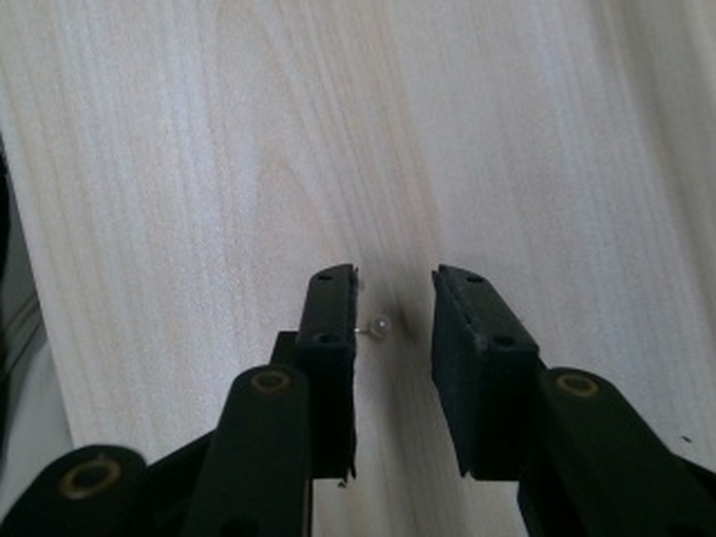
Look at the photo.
From this vantage point, how far off is pixel 428,330, in centimetres?
12.0 centimeters
How far does the camera sit from the tiny pearl-headed pin at 379,327, in centimetres?
12.1 centimeters
distance from camera to pixel 470,74, in centimetres?
11.9 centimeters
What distance separates pixel 428,330 from the tiny pearl-headed pin at 379,327, in centimetres?
1.2 centimeters
Is pixel 61,432 more remote from the camera than pixel 110,177?
Yep
